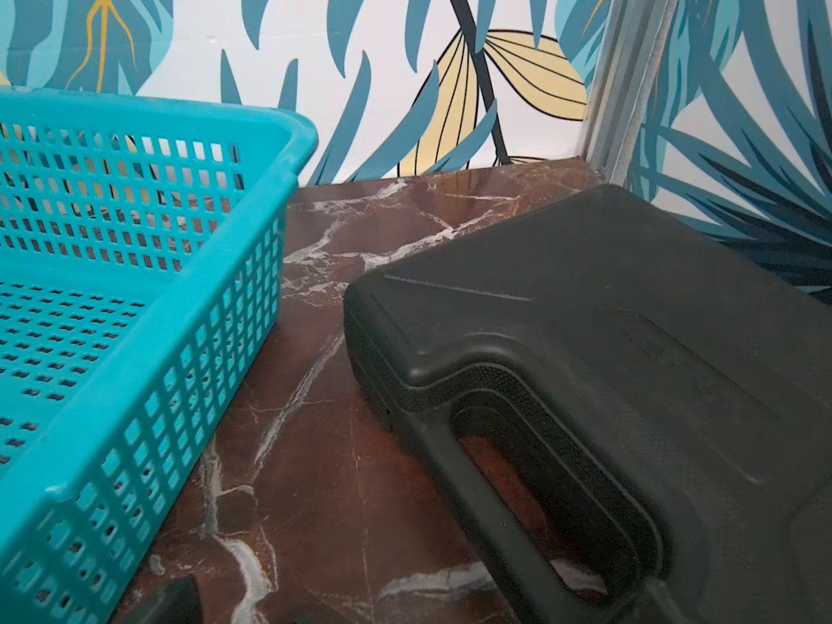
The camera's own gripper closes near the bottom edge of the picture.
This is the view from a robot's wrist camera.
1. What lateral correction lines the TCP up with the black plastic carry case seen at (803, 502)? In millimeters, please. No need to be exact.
121 right
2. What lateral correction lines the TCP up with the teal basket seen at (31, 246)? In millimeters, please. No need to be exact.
259 left
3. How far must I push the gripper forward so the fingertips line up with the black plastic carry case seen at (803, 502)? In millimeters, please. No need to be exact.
42
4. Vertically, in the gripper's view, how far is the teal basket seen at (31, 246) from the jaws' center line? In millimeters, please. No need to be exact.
7 up
